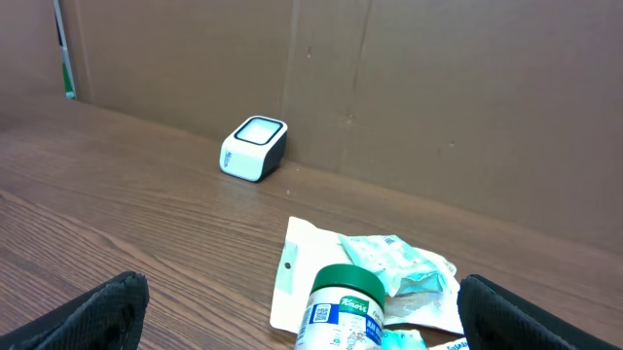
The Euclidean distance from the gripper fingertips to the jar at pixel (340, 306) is 6.5 inches.
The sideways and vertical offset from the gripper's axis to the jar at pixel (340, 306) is 0.9 inches to the right and 4.9 inches down.
